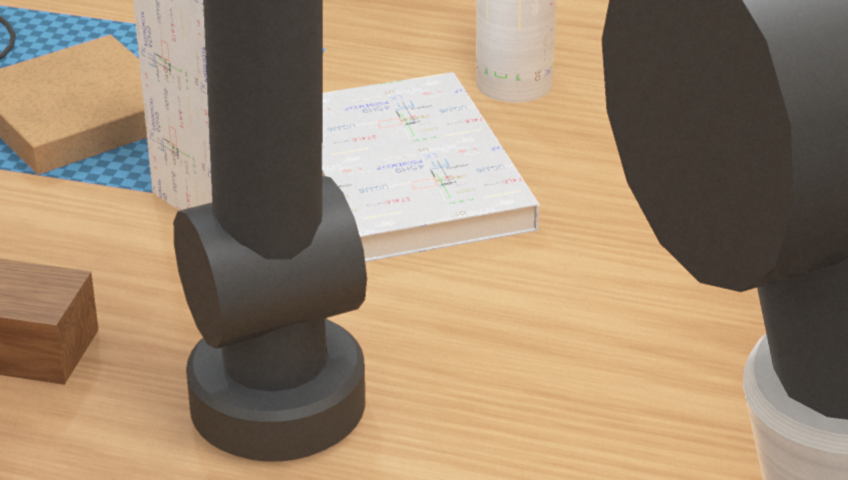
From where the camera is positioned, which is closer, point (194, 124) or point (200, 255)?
point (200, 255)

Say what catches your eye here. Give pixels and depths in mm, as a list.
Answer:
- book [421,167]: 1234 mm

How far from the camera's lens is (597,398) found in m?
1.075

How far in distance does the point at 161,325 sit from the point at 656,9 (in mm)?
769

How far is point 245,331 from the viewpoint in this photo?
3.235 feet

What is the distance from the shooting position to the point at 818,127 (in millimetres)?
363

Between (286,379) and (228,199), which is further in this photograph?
(286,379)

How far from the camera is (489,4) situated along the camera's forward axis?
1.305 meters

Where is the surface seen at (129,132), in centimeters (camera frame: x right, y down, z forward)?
(-19.6, -7.2, 129.2)

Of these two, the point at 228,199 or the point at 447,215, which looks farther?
the point at 447,215

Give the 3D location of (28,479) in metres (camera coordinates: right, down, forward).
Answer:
(-0.208, 0.126, 1.022)

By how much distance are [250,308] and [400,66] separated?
44.1cm

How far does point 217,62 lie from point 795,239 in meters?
0.567

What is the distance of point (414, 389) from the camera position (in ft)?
3.550

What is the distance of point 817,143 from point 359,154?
0.891 m

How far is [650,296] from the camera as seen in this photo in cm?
115.3

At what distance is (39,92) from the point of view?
1.309m

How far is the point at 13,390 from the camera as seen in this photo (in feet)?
3.554
